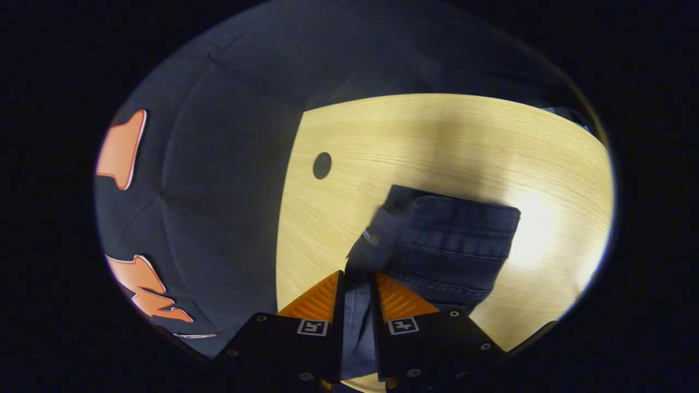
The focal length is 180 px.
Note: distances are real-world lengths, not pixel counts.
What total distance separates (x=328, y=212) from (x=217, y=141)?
27.3cm

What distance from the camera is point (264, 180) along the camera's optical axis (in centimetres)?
36.3

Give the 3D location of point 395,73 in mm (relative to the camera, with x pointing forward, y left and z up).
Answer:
(402, -140, 458)

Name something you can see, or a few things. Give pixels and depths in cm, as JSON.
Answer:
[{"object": "light wooden table", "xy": [437, 142], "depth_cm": 18.4}, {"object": "dark blue jeans", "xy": [453, 240], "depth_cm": 15.3}]

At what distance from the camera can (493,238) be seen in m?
0.129

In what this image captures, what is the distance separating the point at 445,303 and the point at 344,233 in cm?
18.9

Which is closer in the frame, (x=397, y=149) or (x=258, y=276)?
(x=397, y=149)

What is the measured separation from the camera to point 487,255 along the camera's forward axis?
0.425 feet

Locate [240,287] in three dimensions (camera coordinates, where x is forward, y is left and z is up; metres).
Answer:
(0.392, 0.339, -0.299)

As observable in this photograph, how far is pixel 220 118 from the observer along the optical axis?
0.753ft

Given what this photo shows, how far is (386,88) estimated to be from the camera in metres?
0.434

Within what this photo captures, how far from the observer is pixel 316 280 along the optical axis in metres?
0.331

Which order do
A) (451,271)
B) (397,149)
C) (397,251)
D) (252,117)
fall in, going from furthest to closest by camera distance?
(252,117), (397,149), (397,251), (451,271)

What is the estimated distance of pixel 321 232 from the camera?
31.3 cm

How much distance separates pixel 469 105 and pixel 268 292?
0.738m

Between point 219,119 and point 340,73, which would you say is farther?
point 340,73

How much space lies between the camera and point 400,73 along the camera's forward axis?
0.407 m

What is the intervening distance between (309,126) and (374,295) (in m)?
0.375
